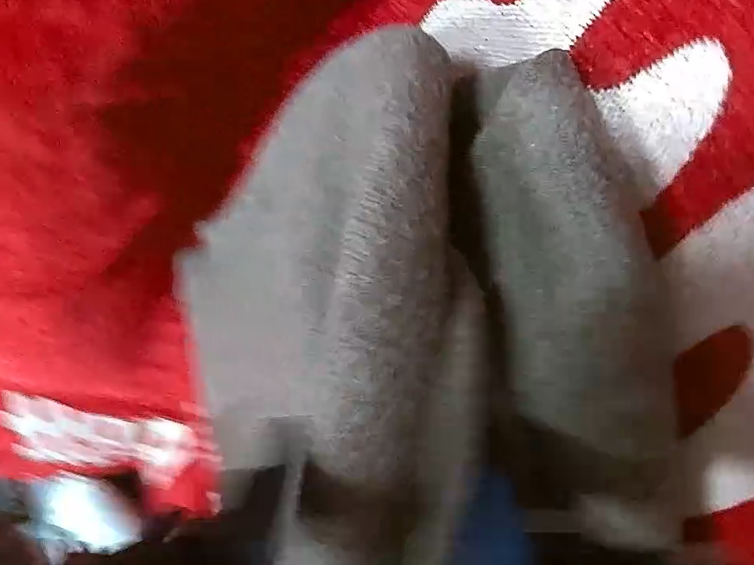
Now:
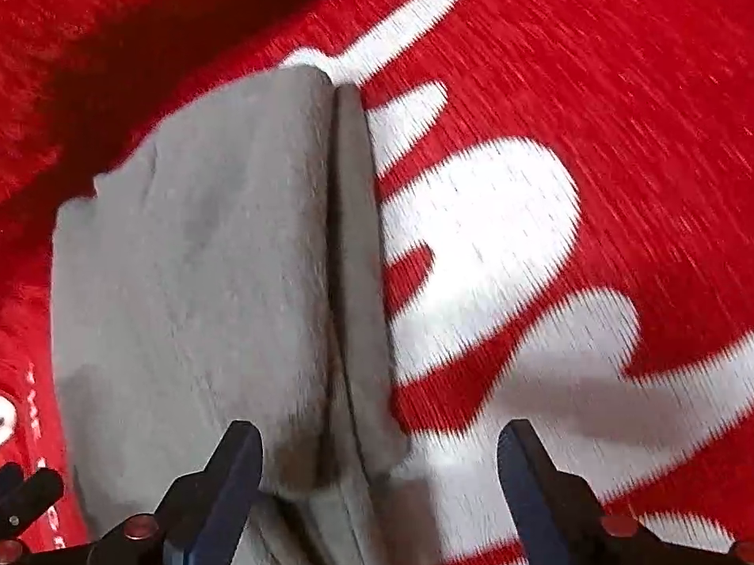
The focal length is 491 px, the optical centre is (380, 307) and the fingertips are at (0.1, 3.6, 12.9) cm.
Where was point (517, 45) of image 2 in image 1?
out of view
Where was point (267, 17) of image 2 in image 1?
out of view
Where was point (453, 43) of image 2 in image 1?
out of view
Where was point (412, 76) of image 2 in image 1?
[659, 28]
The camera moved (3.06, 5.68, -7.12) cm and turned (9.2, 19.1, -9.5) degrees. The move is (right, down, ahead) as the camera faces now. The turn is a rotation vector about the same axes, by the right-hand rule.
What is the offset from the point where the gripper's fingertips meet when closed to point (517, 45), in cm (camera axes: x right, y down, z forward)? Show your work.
Same point in image 1: out of view, so can't triangulate
Depth ≈ 17.5 cm
Right of the camera ≈ 5.6 cm
Down from the camera ≈ -10.8 cm
From the fingertips = (right, down, depth) − fingertips = (5.6, -10.8, 17.5) − (0.1, 3.6, 12.9) = (5.5, -14.4, 4.6) cm
Would the fingertips close on that exact spot? no
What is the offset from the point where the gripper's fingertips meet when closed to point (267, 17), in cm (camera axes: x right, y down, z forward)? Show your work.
Same point in image 1: out of view, so can't triangulate
Depth ≈ 24.7 cm
Right of the camera ≈ -6.7 cm
Down from the camera ≈ -17.1 cm
From the fingertips = (right, down, depth) − fingertips = (-6.7, -17.1, 24.7) − (0.1, 3.6, 12.9) = (-6.8, -20.7, 11.8) cm
Would the fingertips close on that exact spot? no
